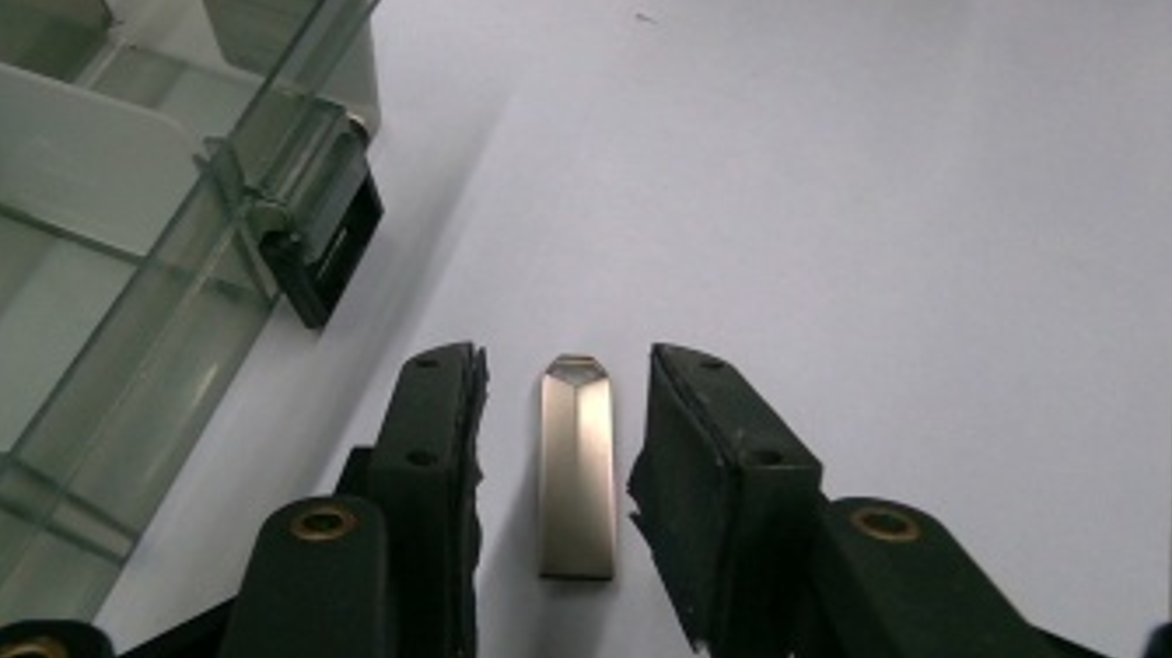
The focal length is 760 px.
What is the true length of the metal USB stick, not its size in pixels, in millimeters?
39
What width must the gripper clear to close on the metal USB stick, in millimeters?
13
